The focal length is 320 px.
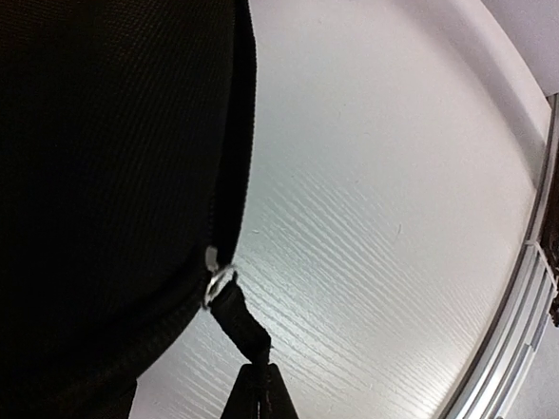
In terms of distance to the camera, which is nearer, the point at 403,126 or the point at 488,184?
the point at 403,126

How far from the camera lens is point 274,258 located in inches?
7.03

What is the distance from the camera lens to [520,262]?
26.7cm

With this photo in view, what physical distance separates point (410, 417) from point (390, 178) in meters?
0.18

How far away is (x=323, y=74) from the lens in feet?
0.68

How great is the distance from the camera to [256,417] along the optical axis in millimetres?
65

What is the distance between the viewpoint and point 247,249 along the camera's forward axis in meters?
0.17

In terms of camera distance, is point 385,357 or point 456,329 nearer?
point 385,357

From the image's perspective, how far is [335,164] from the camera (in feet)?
0.65

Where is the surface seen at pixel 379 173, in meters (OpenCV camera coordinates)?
(0.068, -0.024, 0.212)

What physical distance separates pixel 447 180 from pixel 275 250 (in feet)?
0.51

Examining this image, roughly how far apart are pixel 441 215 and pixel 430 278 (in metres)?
0.05

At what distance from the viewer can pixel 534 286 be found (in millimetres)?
265

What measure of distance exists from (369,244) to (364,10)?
0.19m

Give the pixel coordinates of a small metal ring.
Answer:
[219,285]

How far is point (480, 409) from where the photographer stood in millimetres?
218

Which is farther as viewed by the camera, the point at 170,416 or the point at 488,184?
the point at 488,184

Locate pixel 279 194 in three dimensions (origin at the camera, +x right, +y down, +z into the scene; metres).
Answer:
(0.000, -0.009, 0.184)
